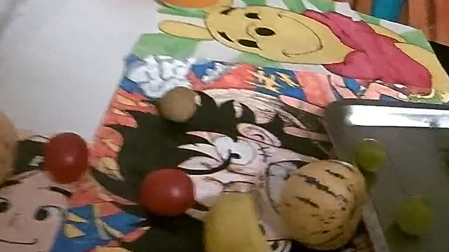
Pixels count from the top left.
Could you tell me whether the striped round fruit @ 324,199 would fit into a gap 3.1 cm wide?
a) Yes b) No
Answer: b
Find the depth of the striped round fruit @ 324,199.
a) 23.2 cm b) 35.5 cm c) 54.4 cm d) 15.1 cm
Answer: a
